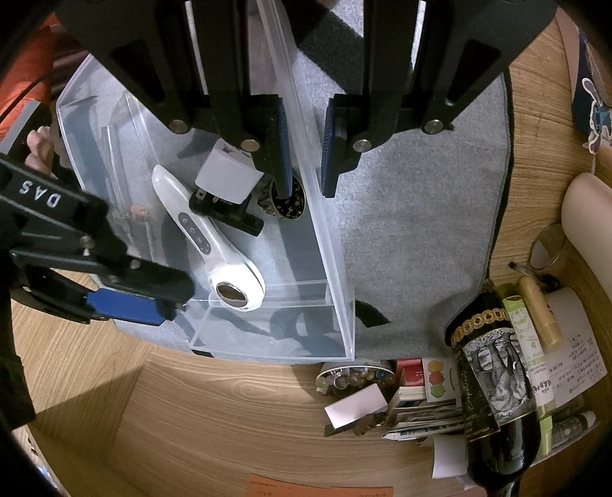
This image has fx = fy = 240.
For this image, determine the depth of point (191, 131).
0.148 m

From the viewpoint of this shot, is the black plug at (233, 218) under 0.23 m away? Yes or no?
yes

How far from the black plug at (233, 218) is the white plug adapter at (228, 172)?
0.039 m

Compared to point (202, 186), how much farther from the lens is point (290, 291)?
0.096 m

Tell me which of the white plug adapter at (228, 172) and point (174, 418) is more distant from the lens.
point (174, 418)

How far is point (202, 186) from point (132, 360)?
0.488 m

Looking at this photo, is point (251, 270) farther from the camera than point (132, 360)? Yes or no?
no

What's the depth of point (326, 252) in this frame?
0.109 m

